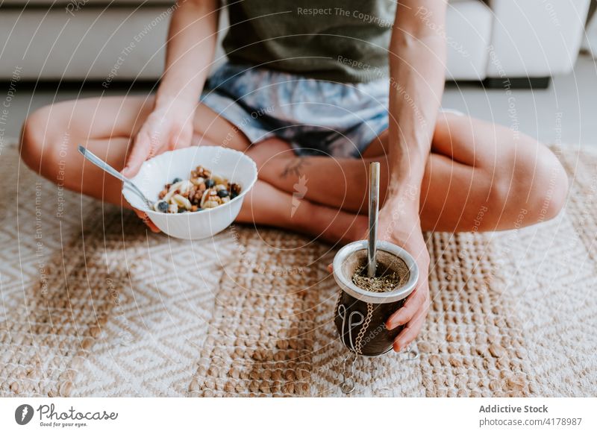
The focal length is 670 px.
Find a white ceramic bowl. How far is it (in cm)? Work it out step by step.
Pixel: (182, 170)
Endpoints: (128, 201), (255, 174)
Size in the image = √((255 - 128)² + (201 - 174)²) = 130 px
Real size ≈ 15.4 cm
Depth = focal length · real size / size in the image = 670 · 15.4 / 130 = 79.4 cm
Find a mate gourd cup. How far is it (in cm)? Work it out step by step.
Pixel: (369, 304)
Endpoints: (360, 353), (378, 241)
Size in the image = √((378 - 360)² + (353 - 241)²) = 113 px
Real size ≈ 11.1 cm
Depth = focal length · real size / size in the image = 670 · 11.1 / 113 = 65.8 cm
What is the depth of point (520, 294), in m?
0.81
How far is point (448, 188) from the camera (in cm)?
80.9
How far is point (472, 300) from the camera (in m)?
0.80
